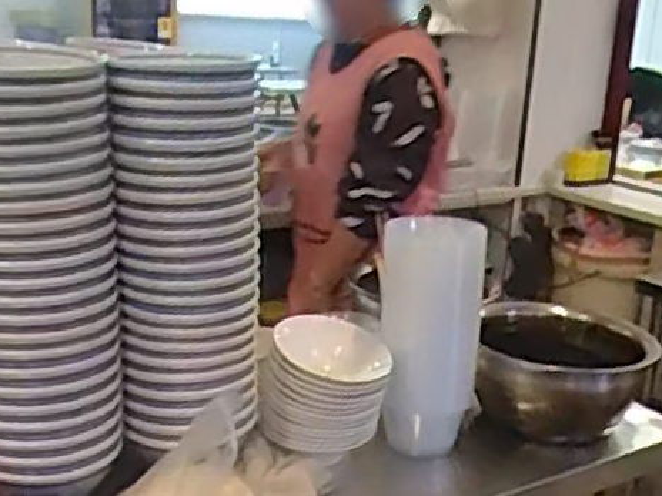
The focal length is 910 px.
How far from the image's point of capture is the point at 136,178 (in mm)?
1089

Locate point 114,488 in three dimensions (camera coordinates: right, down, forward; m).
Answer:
(-0.276, 0.307, 1.158)

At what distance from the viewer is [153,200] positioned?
110.1 centimetres

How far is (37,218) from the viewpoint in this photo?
96.5cm

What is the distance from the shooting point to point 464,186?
9.319 feet

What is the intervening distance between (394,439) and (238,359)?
0.290 m

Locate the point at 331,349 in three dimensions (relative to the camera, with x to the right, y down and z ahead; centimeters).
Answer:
(0.1, 14.9, 132.6)

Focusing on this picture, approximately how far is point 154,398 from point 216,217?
0.250 metres

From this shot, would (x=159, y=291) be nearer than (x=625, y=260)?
Yes

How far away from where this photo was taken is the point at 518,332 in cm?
164.7

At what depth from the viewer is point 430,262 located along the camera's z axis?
1491mm

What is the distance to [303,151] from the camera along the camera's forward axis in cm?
207.0

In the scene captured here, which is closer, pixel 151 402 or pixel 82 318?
pixel 82 318

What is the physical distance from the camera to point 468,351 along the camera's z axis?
56.37 inches

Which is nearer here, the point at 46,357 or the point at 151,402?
the point at 46,357

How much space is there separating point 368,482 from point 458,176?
161.7cm

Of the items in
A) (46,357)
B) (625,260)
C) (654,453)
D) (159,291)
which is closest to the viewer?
(46,357)

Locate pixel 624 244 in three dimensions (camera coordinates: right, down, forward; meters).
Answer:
(0.907, -0.011, 2.834)

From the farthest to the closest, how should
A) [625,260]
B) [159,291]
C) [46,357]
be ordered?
[625,260], [159,291], [46,357]

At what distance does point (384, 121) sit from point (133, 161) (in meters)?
0.994

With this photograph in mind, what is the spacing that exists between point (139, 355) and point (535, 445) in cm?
66.4

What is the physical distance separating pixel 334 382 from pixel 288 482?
0.488ft

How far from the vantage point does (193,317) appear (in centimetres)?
115.0
